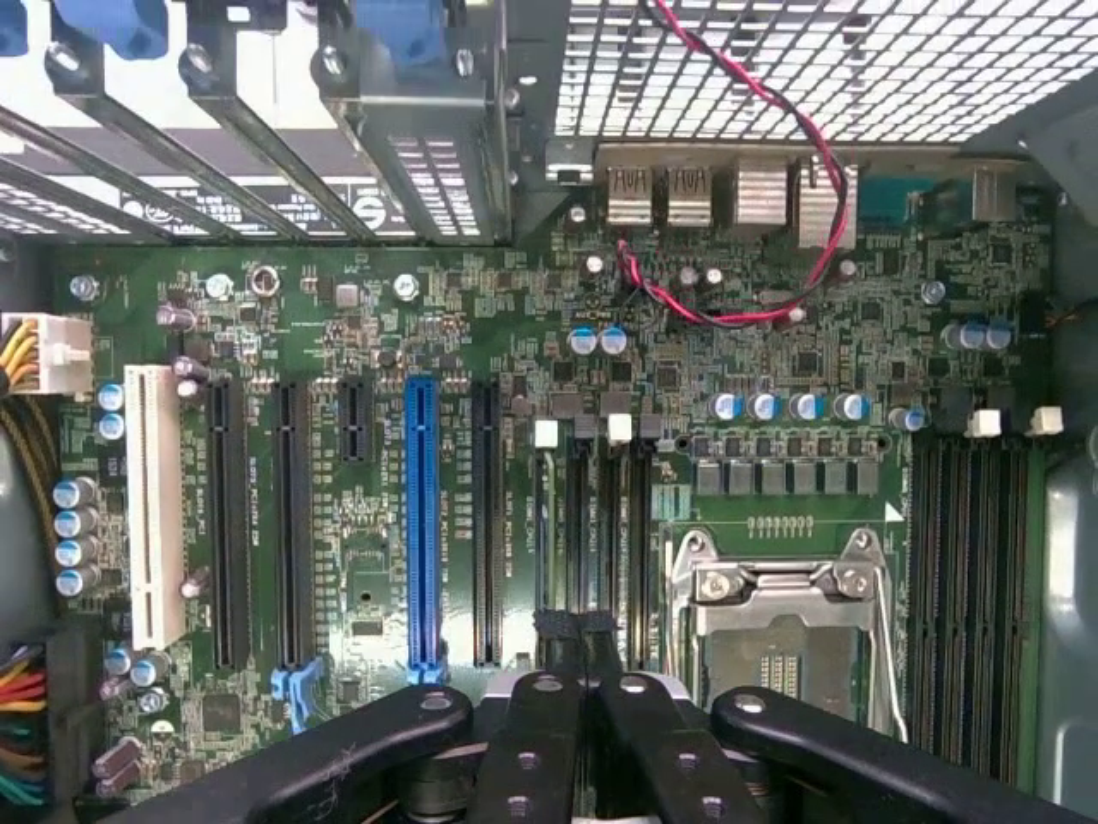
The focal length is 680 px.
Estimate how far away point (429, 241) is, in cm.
21.3
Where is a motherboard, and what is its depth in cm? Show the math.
Position in the image: (398, 450)
Edges: (98, 514), (1039, 476)
Size in pixels = √((1039 - 98)² + (514 - 476)²) = 942 px
True size ≈ 31.3 cm
Distance from the camera = focal length × true size / size in pixels = 680 × 31.3 / 942 = 22.6 cm
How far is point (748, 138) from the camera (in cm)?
18.1
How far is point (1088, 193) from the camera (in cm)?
17.0
